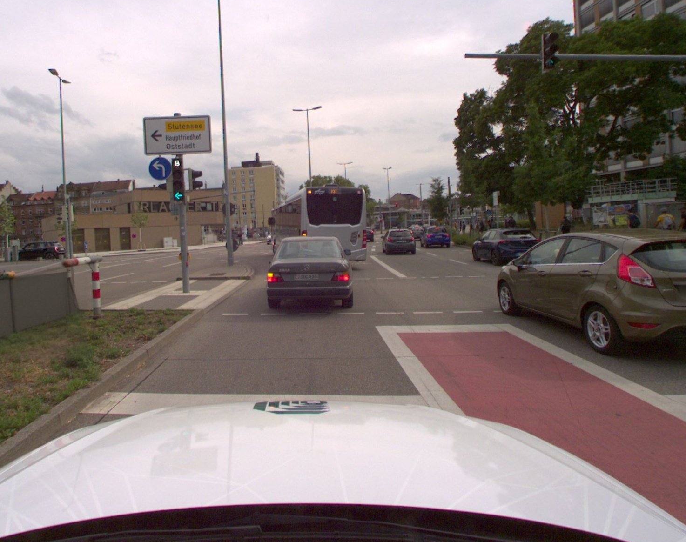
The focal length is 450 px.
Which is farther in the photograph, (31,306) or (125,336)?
(125,336)

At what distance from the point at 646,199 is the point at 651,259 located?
32.2 metres

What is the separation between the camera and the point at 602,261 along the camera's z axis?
6.26 metres

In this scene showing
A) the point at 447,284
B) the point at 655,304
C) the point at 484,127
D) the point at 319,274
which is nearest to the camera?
the point at 655,304

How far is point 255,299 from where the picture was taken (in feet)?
34.0

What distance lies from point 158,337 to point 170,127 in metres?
6.72

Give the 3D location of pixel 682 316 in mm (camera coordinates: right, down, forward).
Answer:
(3318, 411, 5038)

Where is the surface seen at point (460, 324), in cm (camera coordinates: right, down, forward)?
(180, 80, 754)

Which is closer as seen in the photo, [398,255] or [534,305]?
[534,305]

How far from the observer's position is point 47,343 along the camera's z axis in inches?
224

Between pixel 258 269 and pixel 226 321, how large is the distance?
1092cm

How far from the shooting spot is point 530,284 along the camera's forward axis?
290 inches

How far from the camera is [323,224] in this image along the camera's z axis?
16701 millimetres

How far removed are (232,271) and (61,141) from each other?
20.1 meters

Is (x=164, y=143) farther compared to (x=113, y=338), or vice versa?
(x=164, y=143)

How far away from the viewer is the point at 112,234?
51.9 metres

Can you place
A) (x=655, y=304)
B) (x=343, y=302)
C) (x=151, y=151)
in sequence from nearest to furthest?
(x=655, y=304) → (x=343, y=302) → (x=151, y=151)

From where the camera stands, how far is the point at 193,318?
767 centimetres

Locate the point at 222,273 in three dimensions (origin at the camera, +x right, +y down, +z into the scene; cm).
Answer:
(-439, 8, 1587)

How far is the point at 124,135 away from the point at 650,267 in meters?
10.6

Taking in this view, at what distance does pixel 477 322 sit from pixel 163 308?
19.6ft

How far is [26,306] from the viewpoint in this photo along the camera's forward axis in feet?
18.1

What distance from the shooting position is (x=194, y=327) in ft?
23.9
